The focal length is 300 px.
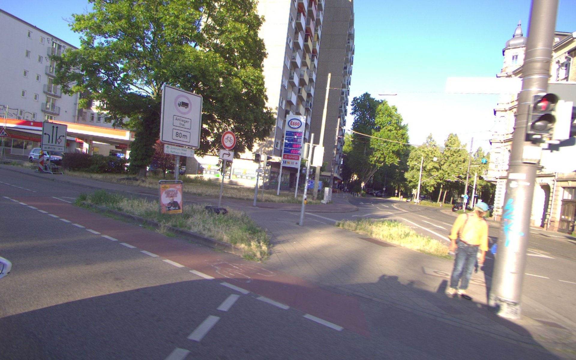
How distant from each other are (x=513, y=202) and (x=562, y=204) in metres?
30.0

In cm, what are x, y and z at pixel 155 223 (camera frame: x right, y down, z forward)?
(-353, 91, 781)

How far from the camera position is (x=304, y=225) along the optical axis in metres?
11.9

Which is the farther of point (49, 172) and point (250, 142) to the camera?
point (49, 172)

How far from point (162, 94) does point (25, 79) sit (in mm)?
51150

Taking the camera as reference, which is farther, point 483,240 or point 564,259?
point 564,259

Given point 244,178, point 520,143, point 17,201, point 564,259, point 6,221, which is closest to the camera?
point 520,143

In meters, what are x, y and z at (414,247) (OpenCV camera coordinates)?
(4.04, 1.85, 9.60)

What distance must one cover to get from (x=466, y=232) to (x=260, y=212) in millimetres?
11246

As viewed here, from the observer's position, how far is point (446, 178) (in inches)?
2804

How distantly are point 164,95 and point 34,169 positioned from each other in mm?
21461

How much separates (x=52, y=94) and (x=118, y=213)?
52607mm

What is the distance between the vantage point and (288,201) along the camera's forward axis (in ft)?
72.2

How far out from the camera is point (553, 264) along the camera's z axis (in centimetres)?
989

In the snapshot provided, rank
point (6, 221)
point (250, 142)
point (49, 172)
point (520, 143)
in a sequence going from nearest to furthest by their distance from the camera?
1. point (520, 143)
2. point (6, 221)
3. point (250, 142)
4. point (49, 172)

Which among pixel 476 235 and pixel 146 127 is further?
pixel 146 127

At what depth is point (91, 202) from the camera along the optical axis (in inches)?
389

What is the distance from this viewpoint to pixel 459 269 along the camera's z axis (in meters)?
5.19

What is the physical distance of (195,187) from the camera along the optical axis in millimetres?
22354

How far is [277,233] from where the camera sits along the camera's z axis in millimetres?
9188

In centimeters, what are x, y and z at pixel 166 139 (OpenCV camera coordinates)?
(-350, -132, 840)

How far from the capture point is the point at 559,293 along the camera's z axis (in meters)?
6.48

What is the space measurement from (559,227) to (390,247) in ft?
86.9
